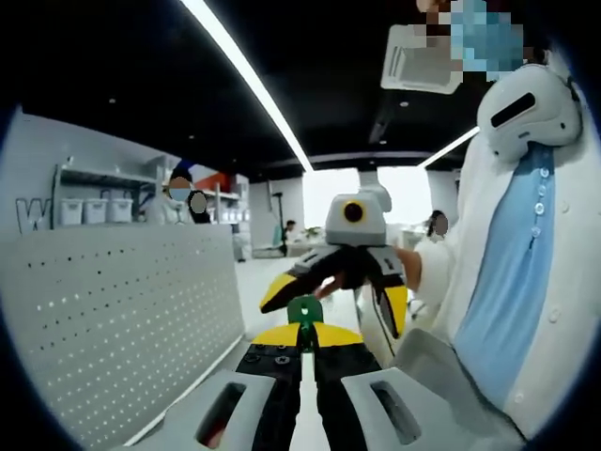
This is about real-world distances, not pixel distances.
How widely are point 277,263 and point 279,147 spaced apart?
3164mm

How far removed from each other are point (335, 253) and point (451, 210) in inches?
240.05

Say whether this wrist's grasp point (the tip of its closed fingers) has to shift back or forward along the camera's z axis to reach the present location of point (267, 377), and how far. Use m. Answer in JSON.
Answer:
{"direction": "back", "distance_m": 0.068}

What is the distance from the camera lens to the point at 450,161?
4510 millimetres

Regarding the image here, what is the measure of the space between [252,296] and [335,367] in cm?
97.3

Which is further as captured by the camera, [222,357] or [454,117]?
[454,117]

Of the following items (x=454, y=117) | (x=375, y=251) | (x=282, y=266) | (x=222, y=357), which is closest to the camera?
(x=375, y=251)

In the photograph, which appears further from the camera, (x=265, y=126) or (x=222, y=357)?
(x=265, y=126)

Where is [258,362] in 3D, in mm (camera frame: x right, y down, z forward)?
(-18, 54, 67)

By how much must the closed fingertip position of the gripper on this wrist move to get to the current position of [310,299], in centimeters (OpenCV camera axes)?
(0.7, -0.4, 0.3)

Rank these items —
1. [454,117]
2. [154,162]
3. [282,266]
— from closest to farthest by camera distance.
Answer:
[282,266] < [154,162] < [454,117]

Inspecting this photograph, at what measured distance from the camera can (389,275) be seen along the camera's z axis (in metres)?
0.178

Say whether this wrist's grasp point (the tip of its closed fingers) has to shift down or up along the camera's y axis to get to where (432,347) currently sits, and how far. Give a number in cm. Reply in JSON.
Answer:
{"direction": "down", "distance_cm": 12.8}

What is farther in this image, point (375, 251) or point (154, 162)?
point (154, 162)

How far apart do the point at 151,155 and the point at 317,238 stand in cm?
341.4

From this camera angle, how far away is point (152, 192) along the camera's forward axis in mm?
2405

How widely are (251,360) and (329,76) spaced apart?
2.759 m

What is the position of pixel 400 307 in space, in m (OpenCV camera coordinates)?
(0.079, 0.063, 0.139)

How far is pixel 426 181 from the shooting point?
479.5cm

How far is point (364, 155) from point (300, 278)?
4997 mm

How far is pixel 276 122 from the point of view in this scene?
2.567m

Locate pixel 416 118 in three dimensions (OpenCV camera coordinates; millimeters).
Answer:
(2034, -1991, 2748)

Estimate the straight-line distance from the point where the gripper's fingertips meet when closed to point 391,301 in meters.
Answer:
0.080

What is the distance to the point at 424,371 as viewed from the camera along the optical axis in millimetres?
198

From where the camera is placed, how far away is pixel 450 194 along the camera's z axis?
462.3cm

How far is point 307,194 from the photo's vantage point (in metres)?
5.507

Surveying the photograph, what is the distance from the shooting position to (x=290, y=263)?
174.0 cm
